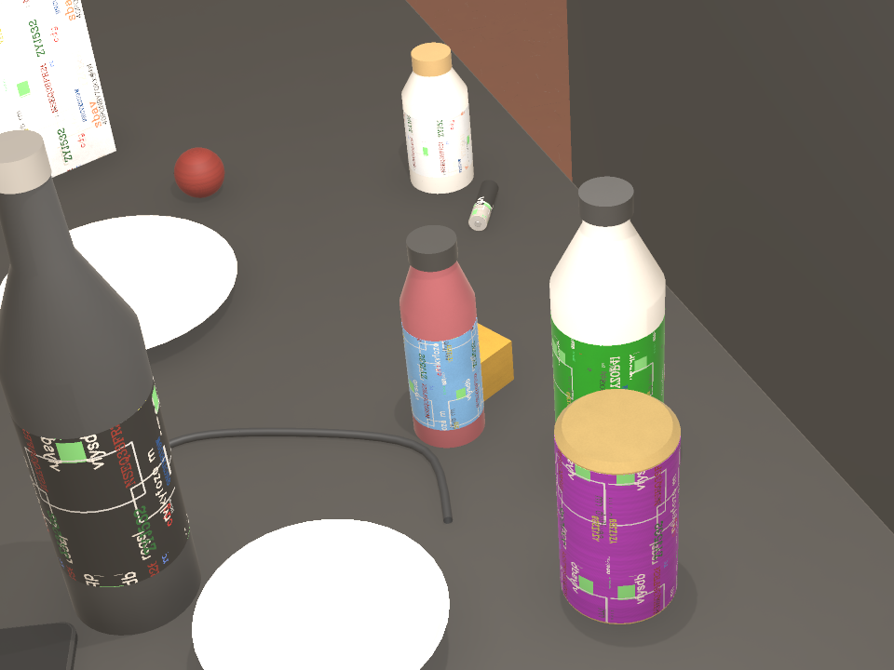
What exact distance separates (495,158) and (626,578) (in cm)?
50.6

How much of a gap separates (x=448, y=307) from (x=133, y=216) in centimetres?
37.0

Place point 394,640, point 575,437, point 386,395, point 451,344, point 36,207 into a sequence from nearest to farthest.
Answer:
point 36,207 → point 575,437 → point 394,640 → point 451,344 → point 386,395

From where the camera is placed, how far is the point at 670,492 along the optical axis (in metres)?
0.823

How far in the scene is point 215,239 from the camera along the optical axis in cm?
117.3

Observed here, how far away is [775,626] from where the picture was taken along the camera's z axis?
86.4 centimetres

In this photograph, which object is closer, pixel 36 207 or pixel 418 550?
pixel 36 207

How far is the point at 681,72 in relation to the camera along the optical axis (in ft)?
5.309

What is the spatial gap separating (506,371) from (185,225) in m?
0.302

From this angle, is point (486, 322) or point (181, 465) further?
point (486, 322)

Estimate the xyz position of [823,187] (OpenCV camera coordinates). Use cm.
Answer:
(33.9, -13.3, 141.6)

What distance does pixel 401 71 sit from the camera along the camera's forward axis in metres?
1.394

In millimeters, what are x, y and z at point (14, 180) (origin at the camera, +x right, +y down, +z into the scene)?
(-202, -72, 734)

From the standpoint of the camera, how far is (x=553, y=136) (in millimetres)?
2747

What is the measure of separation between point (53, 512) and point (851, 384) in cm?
86.4

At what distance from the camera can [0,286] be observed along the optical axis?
114.5 centimetres

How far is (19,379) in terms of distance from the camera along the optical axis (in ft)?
2.572
